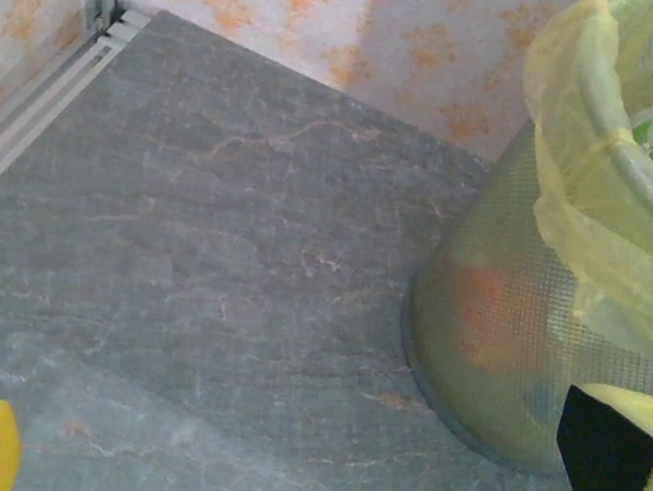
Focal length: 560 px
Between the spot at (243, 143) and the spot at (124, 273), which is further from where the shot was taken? the spot at (243, 143)
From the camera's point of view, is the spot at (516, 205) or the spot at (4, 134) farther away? the spot at (4, 134)
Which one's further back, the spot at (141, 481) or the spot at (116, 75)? the spot at (116, 75)
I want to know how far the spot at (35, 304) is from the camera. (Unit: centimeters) 40.9 centimetres
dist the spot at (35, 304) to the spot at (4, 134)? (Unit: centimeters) 18.5 centimetres
